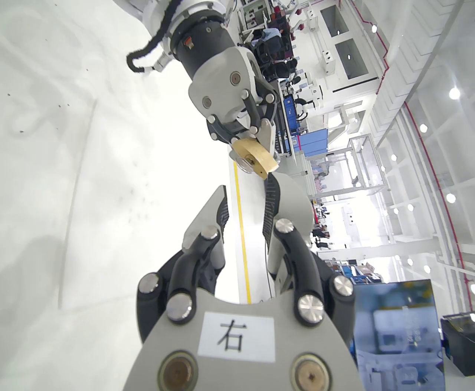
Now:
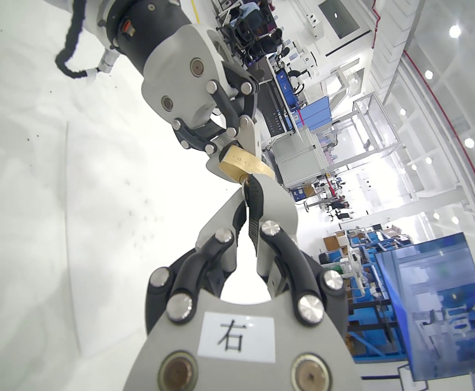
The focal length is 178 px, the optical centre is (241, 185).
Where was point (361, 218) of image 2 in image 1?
[338, 250]
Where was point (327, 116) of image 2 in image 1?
[323, 146]
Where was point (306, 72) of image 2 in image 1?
[312, 102]
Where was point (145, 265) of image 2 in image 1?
[135, 240]
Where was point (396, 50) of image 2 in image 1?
[397, 100]
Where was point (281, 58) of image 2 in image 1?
[291, 85]
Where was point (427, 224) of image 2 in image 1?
[400, 268]
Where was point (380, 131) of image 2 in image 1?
[369, 170]
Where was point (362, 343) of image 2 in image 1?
hidden
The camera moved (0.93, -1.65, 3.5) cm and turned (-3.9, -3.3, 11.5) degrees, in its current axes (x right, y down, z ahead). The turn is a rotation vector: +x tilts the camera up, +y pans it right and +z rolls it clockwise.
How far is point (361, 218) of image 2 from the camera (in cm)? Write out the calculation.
In image 1: (338, 250)
Lens distortion: small
Without the rotation = (338, 250) rotated by (3.9, 3.3, -11.5) degrees = (360, 217)
Disparity in x = 360 − 361 = -1 px, too small to triangulate
Depth by eye ≈ 550.0 cm
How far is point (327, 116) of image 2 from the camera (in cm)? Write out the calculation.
In image 1: (323, 146)
Lens distortion: small
Without the rotation = (323, 146) rotated by (3.9, 3.3, -11.5) degrees = (326, 114)
Disparity in y = 114 − 116 = -2 px, too small to triangulate
Depth by eye ≈ 619.7 cm
